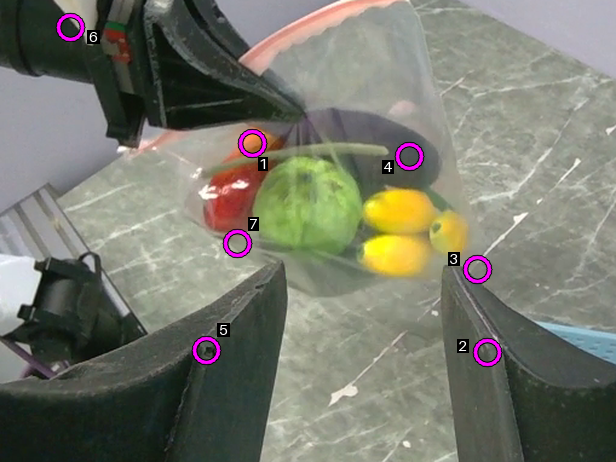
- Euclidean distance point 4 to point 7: 0.136 m
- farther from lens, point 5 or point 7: point 7
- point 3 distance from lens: 0.594 m
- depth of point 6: 0.251 m
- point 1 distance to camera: 0.363 m
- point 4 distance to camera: 0.353 m
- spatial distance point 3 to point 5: 0.548 m
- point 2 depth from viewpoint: 0.081 m
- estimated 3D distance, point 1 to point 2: 0.300 m
